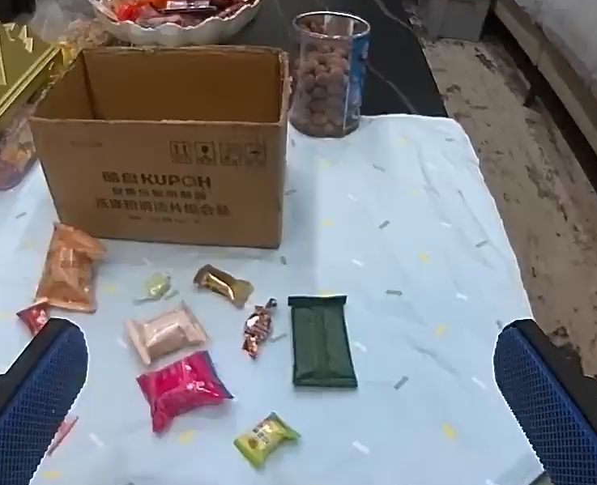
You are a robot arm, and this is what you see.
Which is further off, the spot at pixel column 189, row 151 or the spot at pixel column 440, row 107?
=> the spot at pixel column 440, row 107
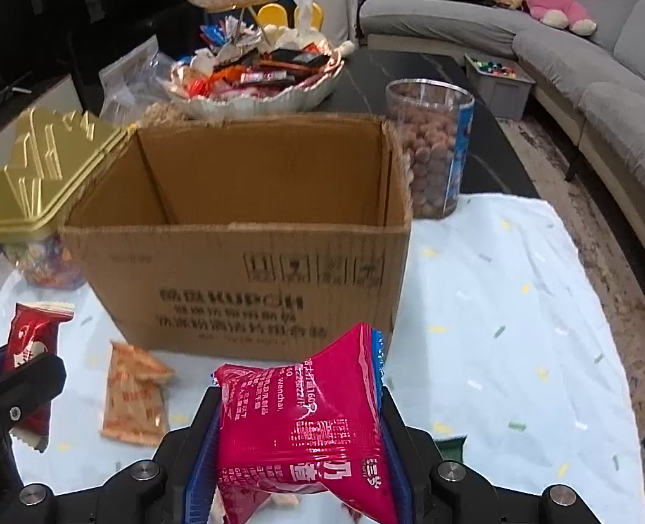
Which is further off, the spot at pixel column 99, row 424 or the spot at pixel column 605, row 239?
=> the spot at pixel column 605, row 239
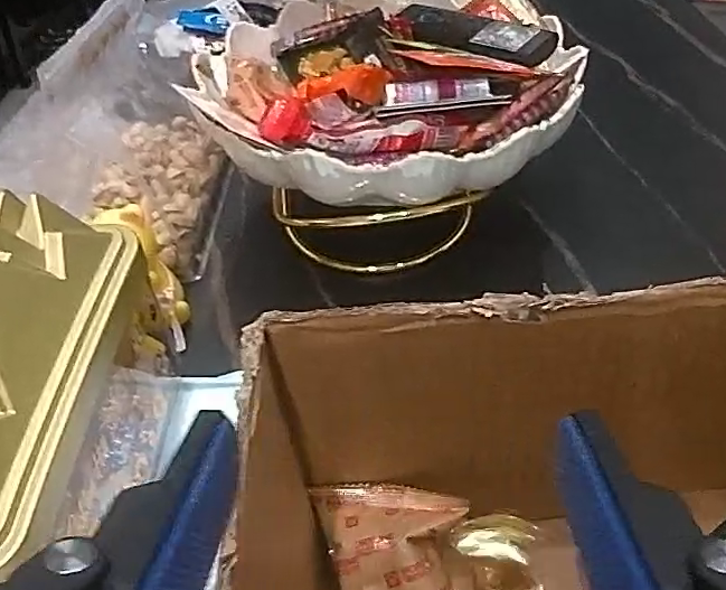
Which is further off, the spot at pixel column 595, row 524 or the spot at pixel column 114, row 28?
=> the spot at pixel column 114, row 28
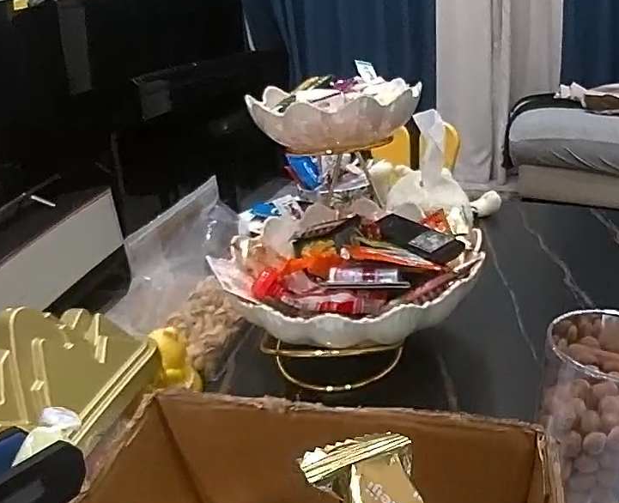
Which is further off, the spot at pixel column 123, row 147 or the spot at pixel column 184, row 209?
=> the spot at pixel column 123, row 147
